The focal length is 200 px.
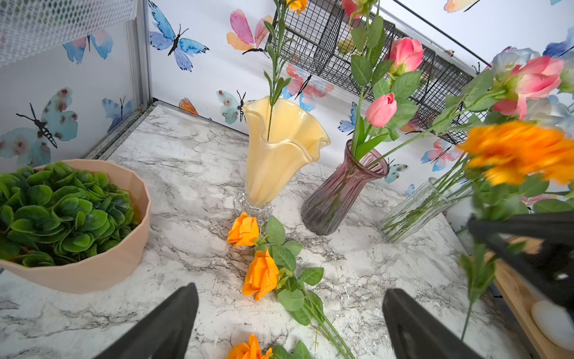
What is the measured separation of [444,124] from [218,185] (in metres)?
0.474

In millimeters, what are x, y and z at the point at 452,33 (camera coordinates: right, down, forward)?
(402, -347, 498)

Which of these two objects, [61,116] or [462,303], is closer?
[61,116]

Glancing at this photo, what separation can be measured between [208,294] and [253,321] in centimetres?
8.4

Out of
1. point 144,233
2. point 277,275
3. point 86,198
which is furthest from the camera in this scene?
point 277,275

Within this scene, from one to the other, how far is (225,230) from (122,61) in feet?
1.433

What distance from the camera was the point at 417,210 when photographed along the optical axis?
1.706 feet

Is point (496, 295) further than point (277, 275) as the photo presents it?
Yes

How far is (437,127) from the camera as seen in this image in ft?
1.236

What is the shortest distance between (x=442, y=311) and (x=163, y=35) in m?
0.929

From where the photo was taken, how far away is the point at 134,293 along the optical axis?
0.293 metres

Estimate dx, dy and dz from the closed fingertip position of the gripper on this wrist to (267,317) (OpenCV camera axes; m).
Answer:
(-0.039, 0.163, 0.247)

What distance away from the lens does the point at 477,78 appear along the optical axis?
0.373 m

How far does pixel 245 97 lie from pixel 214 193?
292 mm

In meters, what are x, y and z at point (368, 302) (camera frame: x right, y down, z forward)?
(0.169, 0.242, 0.435)

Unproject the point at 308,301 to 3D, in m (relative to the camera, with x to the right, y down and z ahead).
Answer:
(0.032, 0.196, 0.357)

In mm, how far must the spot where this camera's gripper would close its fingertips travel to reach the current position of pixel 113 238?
261

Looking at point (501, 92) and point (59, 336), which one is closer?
point (59, 336)

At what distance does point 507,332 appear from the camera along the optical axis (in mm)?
543

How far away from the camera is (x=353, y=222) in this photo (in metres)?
0.576

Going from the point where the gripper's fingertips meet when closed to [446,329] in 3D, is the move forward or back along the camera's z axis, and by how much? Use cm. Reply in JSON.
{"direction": "back", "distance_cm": 2.6}

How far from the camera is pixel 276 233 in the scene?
0.411 m

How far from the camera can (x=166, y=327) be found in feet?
0.248

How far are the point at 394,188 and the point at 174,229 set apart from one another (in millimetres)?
763

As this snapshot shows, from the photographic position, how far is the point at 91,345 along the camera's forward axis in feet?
0.810

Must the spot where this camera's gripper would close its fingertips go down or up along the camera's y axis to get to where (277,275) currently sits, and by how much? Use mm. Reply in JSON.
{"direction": "down", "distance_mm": 97}

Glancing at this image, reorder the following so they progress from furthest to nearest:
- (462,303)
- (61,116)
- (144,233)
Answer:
(462,303) > (61,116) > (144,233)
